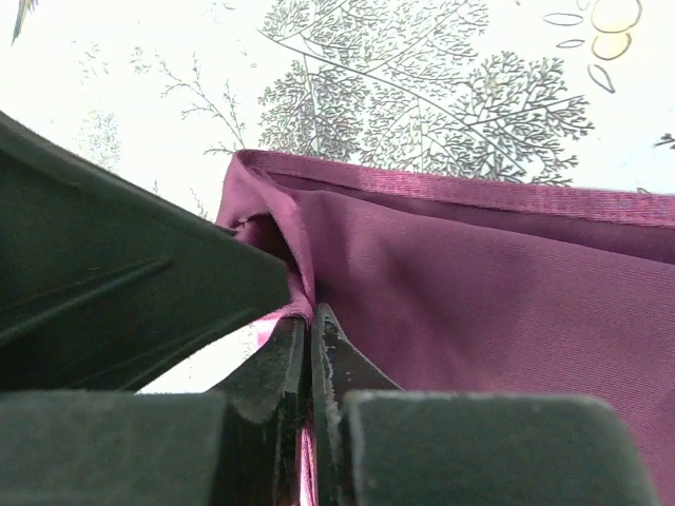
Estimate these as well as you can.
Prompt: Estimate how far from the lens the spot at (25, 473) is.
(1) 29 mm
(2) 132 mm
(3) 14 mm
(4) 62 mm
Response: 1

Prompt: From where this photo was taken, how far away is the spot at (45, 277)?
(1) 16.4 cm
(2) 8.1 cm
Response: 2

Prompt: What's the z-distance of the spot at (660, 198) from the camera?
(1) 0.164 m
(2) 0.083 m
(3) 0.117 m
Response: 3

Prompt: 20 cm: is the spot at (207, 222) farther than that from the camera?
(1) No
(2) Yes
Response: 1

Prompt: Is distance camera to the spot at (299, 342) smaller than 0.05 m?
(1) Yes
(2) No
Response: 2

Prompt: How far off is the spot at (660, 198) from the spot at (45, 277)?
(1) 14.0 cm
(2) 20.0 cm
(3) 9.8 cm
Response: 1

